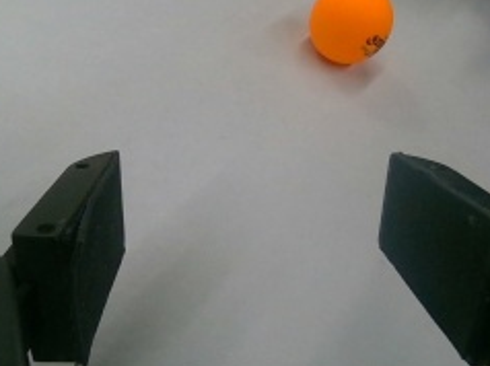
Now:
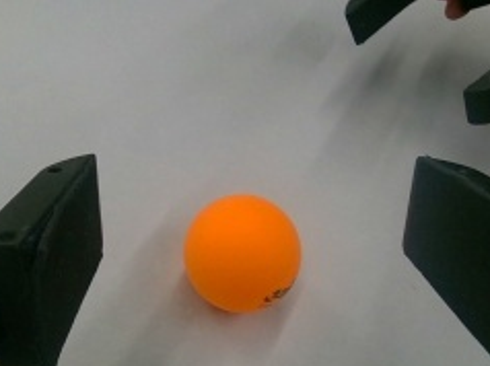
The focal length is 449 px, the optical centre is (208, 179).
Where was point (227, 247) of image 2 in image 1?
[347, 2]
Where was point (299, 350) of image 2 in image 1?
[379, 100]
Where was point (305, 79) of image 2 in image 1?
out of view
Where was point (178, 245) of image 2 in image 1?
[298, 30]
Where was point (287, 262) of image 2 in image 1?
[385, 19]
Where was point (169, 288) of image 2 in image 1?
[292, 49]
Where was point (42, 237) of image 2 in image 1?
on the gripper
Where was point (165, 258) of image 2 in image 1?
[289, 34]
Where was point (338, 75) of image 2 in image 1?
out of view
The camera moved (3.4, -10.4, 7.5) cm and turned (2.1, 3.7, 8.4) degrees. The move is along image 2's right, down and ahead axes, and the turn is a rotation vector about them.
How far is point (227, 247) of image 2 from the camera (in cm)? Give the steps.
In image 1: (347, 2)
Lens distortion: small
With the camera's turn undone = (347, 2) rotated by (-2.1, -3.7, -8.4) degrees = (289, 8)
Disparity in y = 8 - 247 = -239 px
Pixels from centre = 8 - 179 = -171 px
Depth = (focal length * move down - pixels from centre * move ahead) / disparity = (449 * (-10.4) - (-171) * 7.5) / (-239) = (-4669.6 - (-1282.5)) / (-239) = -3387.1 / (-239) = 14.2 cm
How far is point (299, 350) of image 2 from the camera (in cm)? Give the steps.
In image 1: (379, 100)
Lens distortion: small
With the camera's turn undone = (379, 100) rotated by (-2.1, -3.7, -8.4) degrees = (334, 97)
Disparity in y = 97 - 350 = -253 px
Pixels from centre = 97 - 179 = -82 px
Depth = (focal length * move down - pixels from centre * move ahead) / disparity = (449 * (-10.4) - (-82) * 7.5) / (-253) = (-4669.6 - (-615)) / (-253) = -4054.6 / (-253) = 16.0 cm
